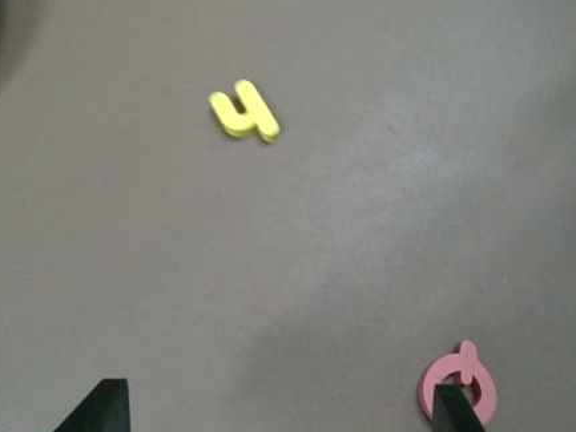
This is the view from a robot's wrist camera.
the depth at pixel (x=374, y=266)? Around 24.3 centimeters.
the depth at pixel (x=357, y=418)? Around 22.3 centimeters.
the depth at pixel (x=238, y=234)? Around 24.7 centimeters.
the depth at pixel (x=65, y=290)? Around 23.9 centimeters.
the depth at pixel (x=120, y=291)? Around 23.9 centimeters.
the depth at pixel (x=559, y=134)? Around 26.2 centimeters.
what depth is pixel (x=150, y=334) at It's about 23.4 centimeters away.
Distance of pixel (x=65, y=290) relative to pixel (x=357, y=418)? Roughly 14.3 centimeters in a straight line.
